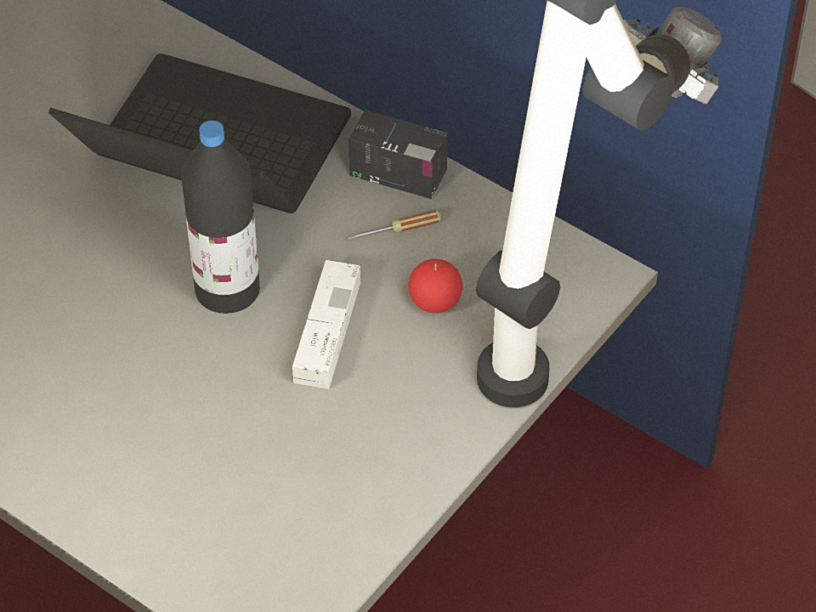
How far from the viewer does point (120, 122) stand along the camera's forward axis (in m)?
3.190

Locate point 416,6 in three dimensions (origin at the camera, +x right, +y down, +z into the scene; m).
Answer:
(0.012, -0.459, 3.417)

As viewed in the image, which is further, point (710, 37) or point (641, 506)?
point (641, 506)

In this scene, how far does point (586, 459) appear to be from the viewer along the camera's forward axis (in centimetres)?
375.0

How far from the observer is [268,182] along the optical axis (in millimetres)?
2942

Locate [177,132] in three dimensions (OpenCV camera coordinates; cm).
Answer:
(-32.9, -24.8, 317.8)

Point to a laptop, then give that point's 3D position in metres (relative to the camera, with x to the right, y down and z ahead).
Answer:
[247, 117], at (-0.230, -0.270, 3.196)

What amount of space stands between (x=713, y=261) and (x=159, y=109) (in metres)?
0.862

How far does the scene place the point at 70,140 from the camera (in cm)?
318.4

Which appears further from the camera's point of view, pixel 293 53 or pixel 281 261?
pixel 293 53

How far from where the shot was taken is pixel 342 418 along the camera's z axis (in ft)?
9.433

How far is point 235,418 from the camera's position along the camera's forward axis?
9.433 feet

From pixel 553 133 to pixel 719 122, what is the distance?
0.659 metres

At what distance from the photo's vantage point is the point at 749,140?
313.8cm

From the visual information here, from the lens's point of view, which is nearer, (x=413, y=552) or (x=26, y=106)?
(x=413, y=552)

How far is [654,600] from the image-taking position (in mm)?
3577

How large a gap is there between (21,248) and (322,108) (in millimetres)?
480

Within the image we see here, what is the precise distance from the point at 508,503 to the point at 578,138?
2.194 feet
